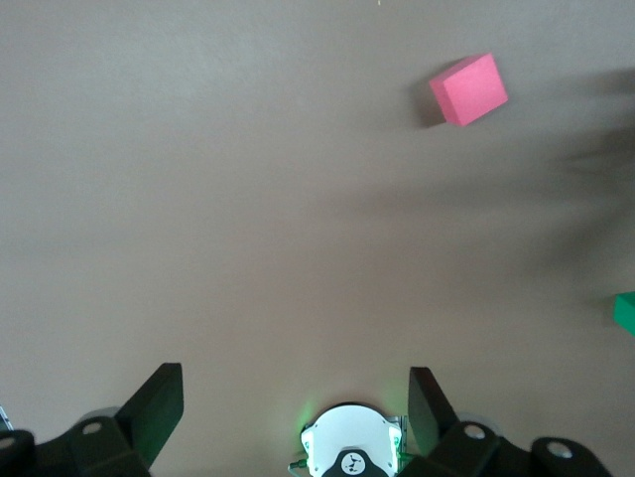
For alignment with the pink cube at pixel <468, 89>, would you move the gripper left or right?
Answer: Right
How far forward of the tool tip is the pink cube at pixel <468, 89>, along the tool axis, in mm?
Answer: 298 mm
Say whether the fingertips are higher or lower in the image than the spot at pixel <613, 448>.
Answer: Higher
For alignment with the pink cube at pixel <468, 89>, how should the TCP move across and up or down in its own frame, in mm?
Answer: Right: 181 mm and up: 214 mm
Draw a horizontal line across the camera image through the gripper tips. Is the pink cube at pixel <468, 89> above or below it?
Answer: Above
